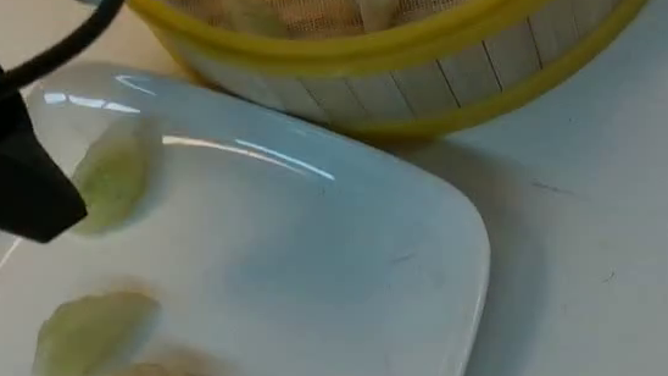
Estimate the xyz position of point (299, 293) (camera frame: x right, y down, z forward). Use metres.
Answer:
(-0.014, 0.042, 0.436)

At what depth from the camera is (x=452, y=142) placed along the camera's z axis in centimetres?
44.7

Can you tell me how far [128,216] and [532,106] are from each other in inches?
6.87

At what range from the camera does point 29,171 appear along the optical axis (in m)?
0.351

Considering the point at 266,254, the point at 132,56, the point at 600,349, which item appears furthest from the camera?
the point at 132,56

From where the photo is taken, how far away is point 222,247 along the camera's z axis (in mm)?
455

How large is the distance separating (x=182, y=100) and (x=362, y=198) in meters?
0.091

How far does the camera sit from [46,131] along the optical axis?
497 millimetres

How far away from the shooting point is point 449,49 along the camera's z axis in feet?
1.302

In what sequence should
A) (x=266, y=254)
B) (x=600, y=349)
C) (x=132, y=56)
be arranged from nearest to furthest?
1. (x=600, y=349)
2. (x=266, y=254)
3. (x=132, y=56)

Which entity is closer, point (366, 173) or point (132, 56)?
point (366, 173)

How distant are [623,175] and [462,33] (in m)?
0.087

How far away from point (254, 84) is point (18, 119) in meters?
0.120

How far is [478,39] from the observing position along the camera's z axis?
39.5 centimetres

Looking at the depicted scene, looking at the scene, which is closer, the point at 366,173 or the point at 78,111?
the point at 366,173

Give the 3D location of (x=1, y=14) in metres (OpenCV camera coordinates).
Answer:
(-0.157, -0.081, 0.550)

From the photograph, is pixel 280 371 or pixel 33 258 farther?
pixel 33 258

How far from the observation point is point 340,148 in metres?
0.439

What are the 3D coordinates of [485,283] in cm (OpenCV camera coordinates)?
(5.5, 3.4, 39.4)

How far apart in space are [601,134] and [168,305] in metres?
0.186

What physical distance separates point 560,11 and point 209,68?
14.2 cm

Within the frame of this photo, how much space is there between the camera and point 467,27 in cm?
38.8

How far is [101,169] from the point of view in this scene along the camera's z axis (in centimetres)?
47.0
